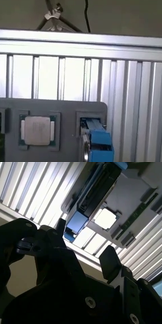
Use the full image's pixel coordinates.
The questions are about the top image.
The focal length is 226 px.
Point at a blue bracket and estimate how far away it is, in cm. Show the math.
Pixel: (100, 154)
Endpoints: (90, 150), (113, 148)
Size in the image = sqrt((113 - 90)^2 + (150 - 148)^2) = 23 px
Actual size: about 2.1 cm
Distance from the camera = focal length * actual size / size in the image = 226 * 2.1 / 23 = 20.6 cm
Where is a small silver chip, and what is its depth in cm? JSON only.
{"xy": [39, 131], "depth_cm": 32.5}
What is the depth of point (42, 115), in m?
0.330
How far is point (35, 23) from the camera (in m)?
1.100
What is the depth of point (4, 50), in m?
0.335
